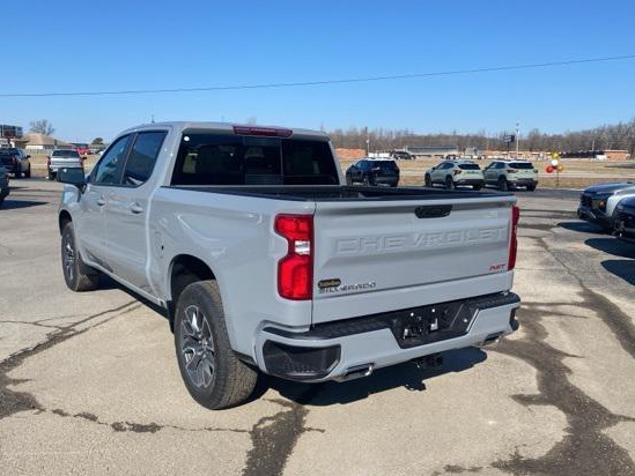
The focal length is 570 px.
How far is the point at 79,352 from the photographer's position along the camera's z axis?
502 cm

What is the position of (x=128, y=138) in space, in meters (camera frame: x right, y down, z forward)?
(-1.81, -0.96, 5.50)

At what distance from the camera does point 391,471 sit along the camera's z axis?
127 inches

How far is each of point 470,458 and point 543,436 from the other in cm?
60

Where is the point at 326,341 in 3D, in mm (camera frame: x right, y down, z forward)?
(49, 556, 3074)

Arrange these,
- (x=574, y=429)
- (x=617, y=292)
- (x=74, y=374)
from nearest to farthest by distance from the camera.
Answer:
(x=574, y=429) → (x=74, y=374) → (x=617, y=292)

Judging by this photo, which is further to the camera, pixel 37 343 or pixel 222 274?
pixel 37 343

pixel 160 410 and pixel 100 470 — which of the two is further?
pixel 160 410

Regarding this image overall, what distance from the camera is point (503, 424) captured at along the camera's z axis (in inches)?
150

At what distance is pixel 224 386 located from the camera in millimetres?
3673

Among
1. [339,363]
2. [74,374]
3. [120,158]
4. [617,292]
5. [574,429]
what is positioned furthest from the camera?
[617,292]

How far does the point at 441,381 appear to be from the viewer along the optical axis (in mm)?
4511

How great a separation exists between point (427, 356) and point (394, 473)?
29.7 inches

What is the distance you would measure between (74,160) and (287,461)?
36304 millimetres

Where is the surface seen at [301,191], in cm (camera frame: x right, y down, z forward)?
(-15, -42, 520)

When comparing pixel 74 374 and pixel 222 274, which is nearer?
pixel 222 274

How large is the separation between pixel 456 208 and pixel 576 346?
105 inches

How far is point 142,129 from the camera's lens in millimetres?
5221

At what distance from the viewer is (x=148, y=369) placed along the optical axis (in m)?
4.65

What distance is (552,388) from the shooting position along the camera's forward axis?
4417 mm

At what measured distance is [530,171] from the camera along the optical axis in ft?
100

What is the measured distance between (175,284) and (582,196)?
38.8 feet

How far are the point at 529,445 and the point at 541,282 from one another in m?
5.00
